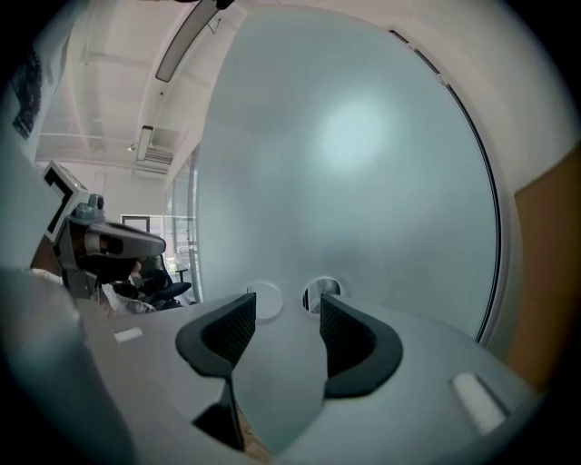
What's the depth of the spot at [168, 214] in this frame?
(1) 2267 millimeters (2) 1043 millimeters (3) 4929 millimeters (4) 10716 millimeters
(1) 2267 millimeters
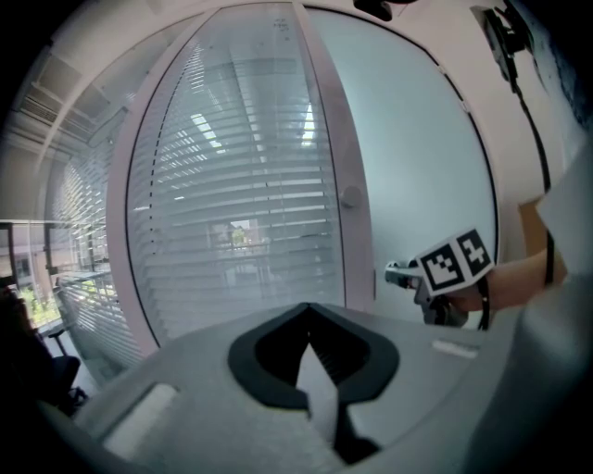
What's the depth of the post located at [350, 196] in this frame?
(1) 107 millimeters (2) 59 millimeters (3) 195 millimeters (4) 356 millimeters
(3) 195 millimeters
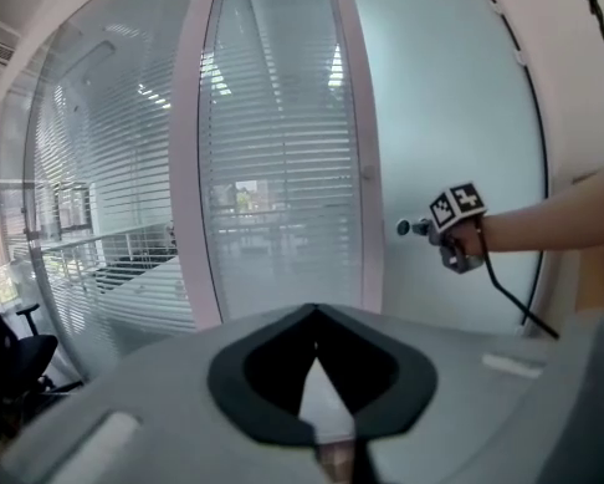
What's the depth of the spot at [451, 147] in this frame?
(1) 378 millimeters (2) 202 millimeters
(1) 378 millimeters
